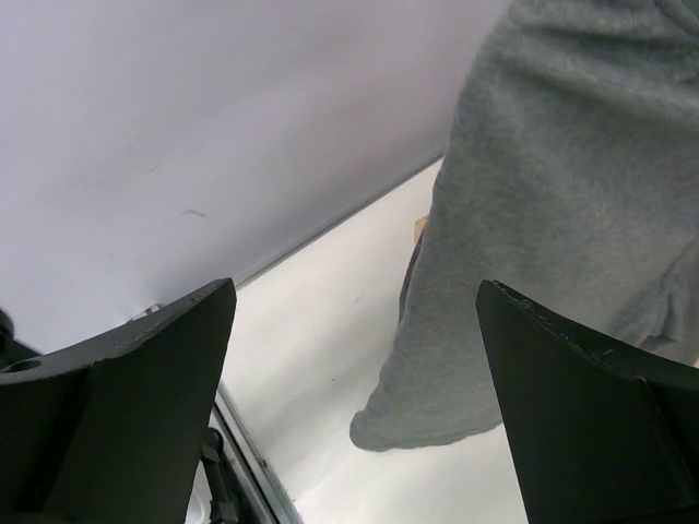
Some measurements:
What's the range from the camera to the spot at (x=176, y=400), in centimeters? about 10.4 cm
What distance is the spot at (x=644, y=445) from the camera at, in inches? about 2.5 in
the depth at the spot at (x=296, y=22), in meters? about 0.479 m
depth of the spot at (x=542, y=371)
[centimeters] about 10.0 cm
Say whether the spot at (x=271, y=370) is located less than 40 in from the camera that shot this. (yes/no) yes
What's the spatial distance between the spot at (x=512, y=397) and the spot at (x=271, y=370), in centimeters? about 50.0 cm
